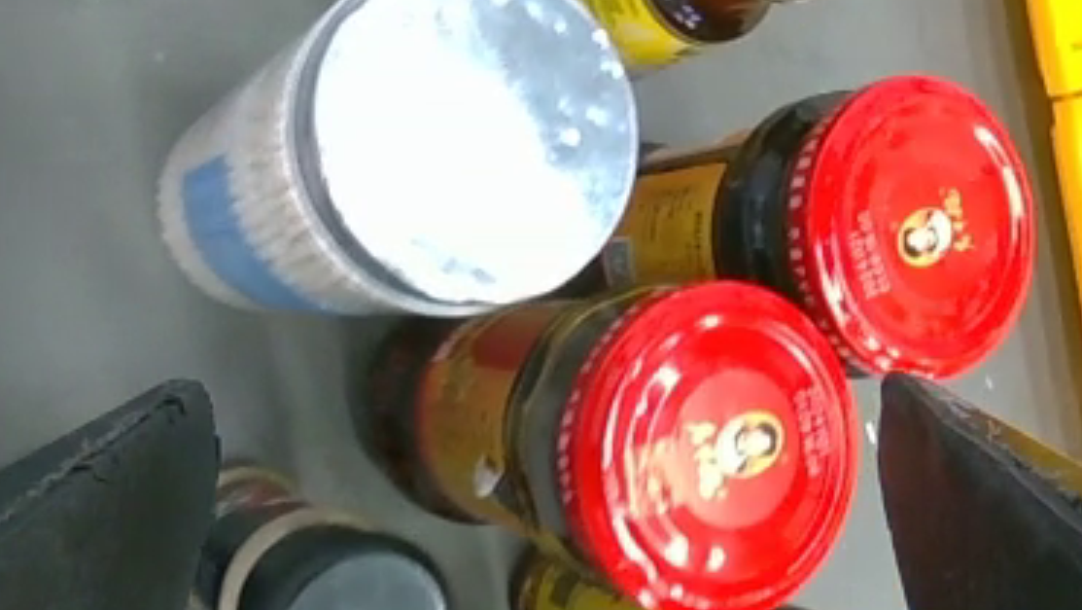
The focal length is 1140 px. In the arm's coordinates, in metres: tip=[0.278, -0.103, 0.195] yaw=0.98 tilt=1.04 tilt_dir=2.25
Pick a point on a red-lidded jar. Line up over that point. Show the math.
Red-lidded jar: at (657, 433)
Where the gripper would land: (251, 389)
Offset right in the picture ≈ 0.046 m
Offset up in the picture ≈ -0.008 m
Picture right, in the arm's axes = (cos(yaw), sin(yaw)) = (cos(0.98), sin(0.98)) = (0.557, 0.830)
Picture up, in the arm's axes = (-sin(yaw), cos(yaw)) = (-0.830, 0.557)
Move = offset right × picture right + offset up × picture up = 0.046 × (0.557, 0.830) + (-0.008) × (-0.830, 0.557) = (0.032, 0.034) m
Target = tip + move = (0.278, -0.103) + (0.032, 0.034) = (0.310, -0.069) m
Length of the move = √(0.032² + 0.034²) = 0.047 m
Lined up to begin with (within 0.02 m)? 0.047 ≥ 0.02, so no
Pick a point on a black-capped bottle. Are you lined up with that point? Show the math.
Black-capped bottle: at (328, 608)
Where the gripper would land: (251, 389)
Offset right in the picture ≈ -0.007 m, ignoring height (the point only appears right of the landing spot because of the viewpoint)
Offset up in the picture ≈ -0.040 m
Picture right, in the arm's axes = (cos(yaw), sin(yaw)) = (cos(0.98), sin(0.98)) = (0.557, 0.830)
Picture up, in the arm's axes = (-sin(yaw), cos(yaw)) = (-0.830, 0.557)
Move = offset right × picture right + offset up × picture up = -0.007 × (0.557, 0.830) + (-0.040) × (-0.830, 0.557) = (0.029, -0.028) m
Target = tip + move = (0.278, -0.103) + (0.029, -0.028) = (0.307, -0.131) m
Length of the move = √(0.029² + (-0.028)²) = 0.040 m
Lined up (within 0.02 m)? 0.040 ≥ 0.02, so no
